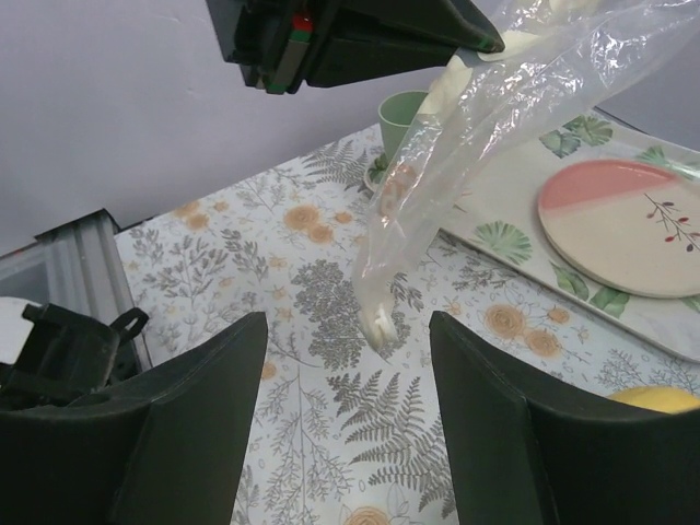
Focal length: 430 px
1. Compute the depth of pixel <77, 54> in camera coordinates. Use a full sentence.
Relative to the camera, pixel <77, 54> sits at a depth of 46.4 centimetres.
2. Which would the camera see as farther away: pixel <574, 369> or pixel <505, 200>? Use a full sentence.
Comparing pixel <505, 200> and pixel <574, 369>, the more distant object is pixel <505, 200>.
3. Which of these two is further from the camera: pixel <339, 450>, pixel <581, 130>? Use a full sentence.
Between pixel <581, 130> and pixel <339, 450>, the one that lies farther from the camera is pixel <581, 130>.
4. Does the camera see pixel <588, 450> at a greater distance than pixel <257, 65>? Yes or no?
No
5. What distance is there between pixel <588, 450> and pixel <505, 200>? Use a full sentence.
The real-world distance between pixel <588, 450> and pixel <505, 200> is approximately 52.4 centimetres.
